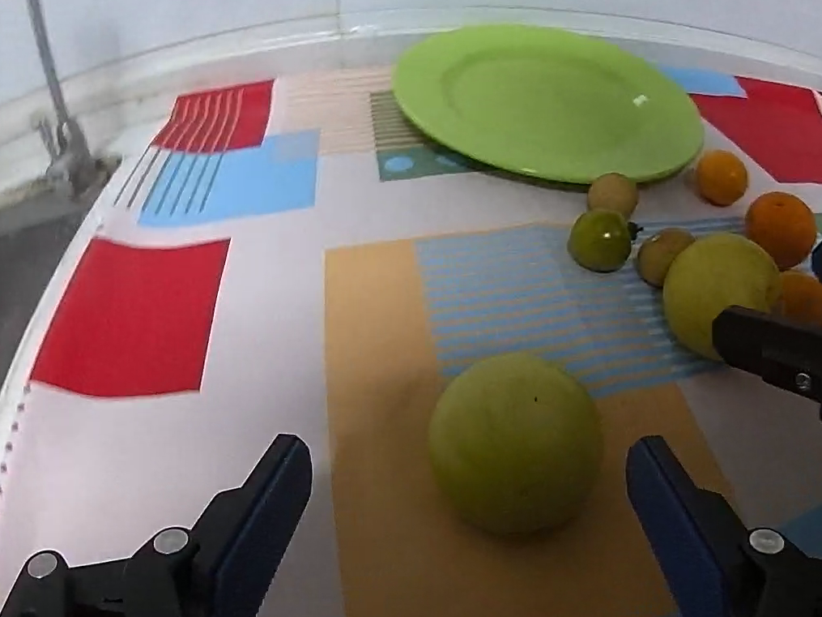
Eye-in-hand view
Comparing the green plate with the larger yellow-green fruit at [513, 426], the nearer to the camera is the larger yellow-green fruit.
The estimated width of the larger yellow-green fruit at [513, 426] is 1.7 in.
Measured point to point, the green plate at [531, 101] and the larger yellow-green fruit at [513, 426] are 11.3 in apart.
